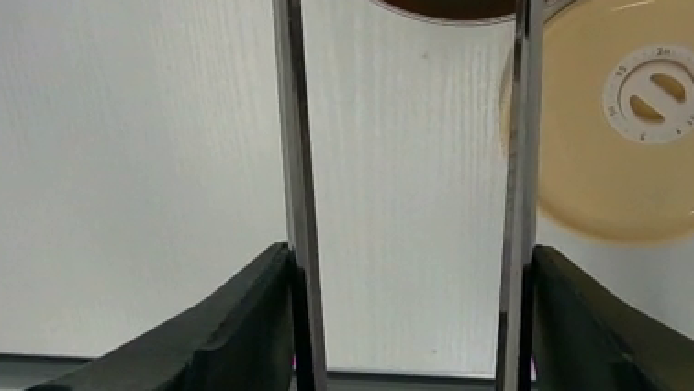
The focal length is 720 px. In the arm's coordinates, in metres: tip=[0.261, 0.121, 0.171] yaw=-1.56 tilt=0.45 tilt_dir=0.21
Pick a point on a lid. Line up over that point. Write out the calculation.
Lid: pixel (667, 85)
Where the gripper would land: (455, 52)
Error right in the image ≈ 0.085 m
Error up in the image ≈ -0.010 m
Image right, in the arm's axes = (cos(yaw), sin(yaw)) = (cos(-1.56), sin(-1.56)) = (0.011, -1.000)
Image up, in the arm's axes = (-sin(yaw), cos(yaw)) = (1.000, 0.011)
Move = error right × image right + error up × image up = 0.085 × (0.011, -1.000) + (-0.010) × (1.000, 0.011) = (-0.009, -0.085) m
New position = tip + move = (0.261, 0.121) + (-0.009, -0.085) = (0.252, 0.036) m
Length of the move = √((-0.009)² + (-0.085)²) = 0.085 m
Already lined up (within 0.02 m)? 0.085 ≥ 0.02, so no
